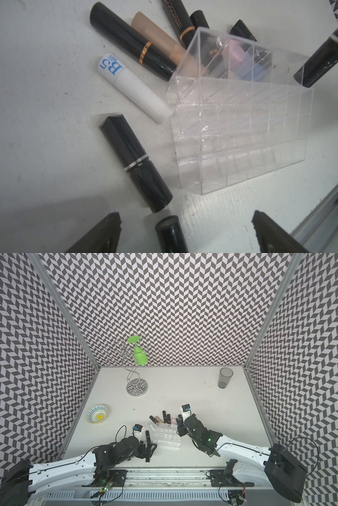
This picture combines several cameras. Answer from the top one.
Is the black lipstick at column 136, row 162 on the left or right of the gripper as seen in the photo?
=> Left.
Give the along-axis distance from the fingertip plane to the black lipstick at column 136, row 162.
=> 3.1 cm.
